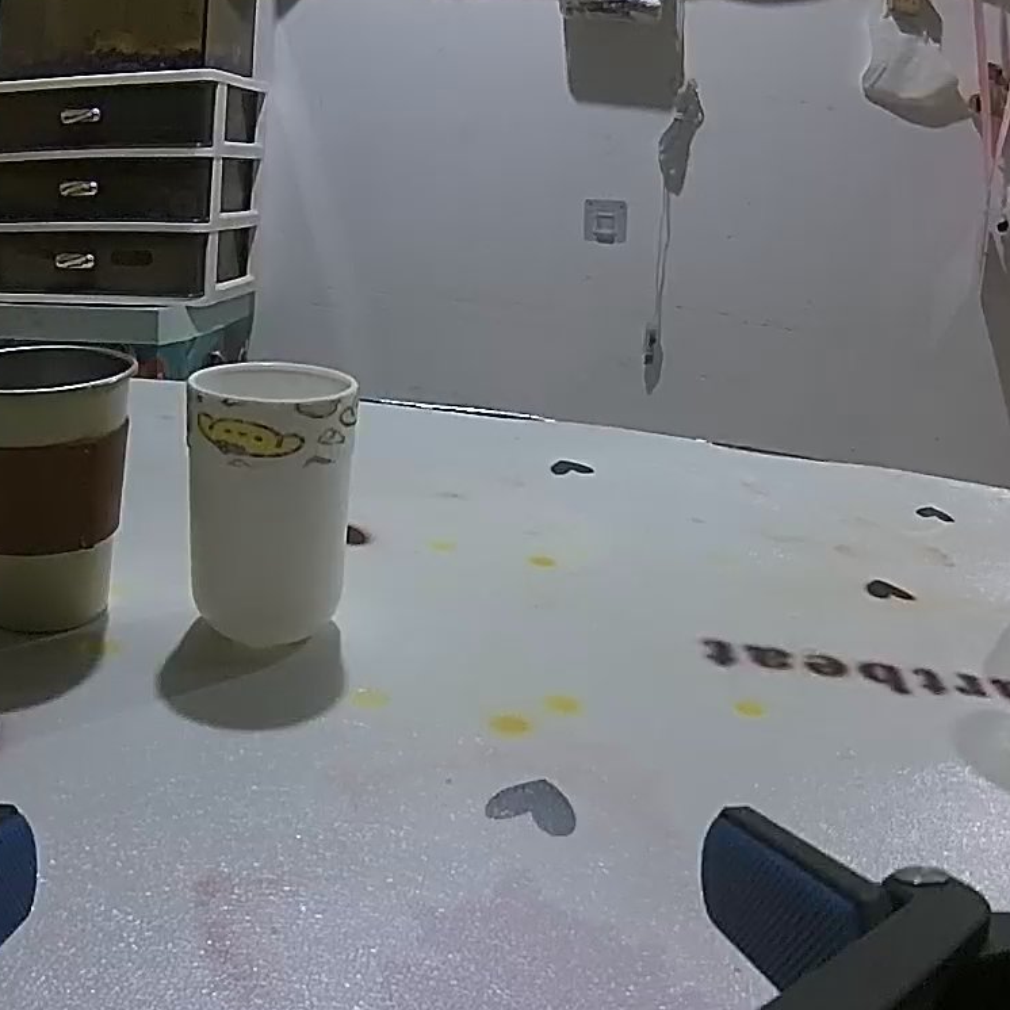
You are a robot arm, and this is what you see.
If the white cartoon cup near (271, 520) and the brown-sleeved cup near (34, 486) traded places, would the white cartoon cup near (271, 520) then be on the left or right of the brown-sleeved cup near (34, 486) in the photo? left
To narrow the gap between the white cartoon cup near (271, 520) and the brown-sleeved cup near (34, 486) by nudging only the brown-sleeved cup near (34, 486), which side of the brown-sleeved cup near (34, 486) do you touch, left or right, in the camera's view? left
